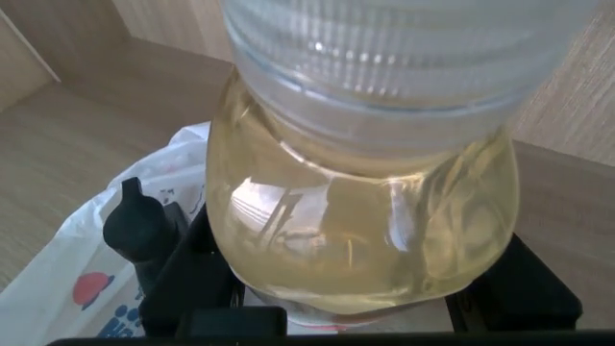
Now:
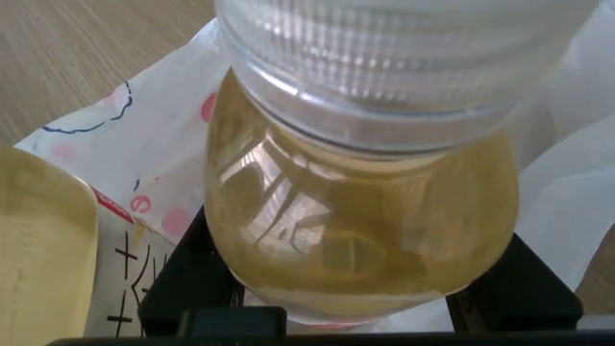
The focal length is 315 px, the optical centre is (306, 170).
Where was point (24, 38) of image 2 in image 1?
out of view
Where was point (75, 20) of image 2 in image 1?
out of view
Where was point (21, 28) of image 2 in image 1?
out of view
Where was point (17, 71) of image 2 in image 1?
out of view
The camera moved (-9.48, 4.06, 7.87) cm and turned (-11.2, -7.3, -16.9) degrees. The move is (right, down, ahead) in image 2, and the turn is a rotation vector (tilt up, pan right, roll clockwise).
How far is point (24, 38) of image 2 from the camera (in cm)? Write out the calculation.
Same point in image 1: out of view, so can't triangulate
Estimated depth ~ 28.0 cm
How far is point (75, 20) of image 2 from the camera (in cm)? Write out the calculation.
Same point in image 1: out of view, so can't triangulate
Estimated depth ~ 29.1 cm
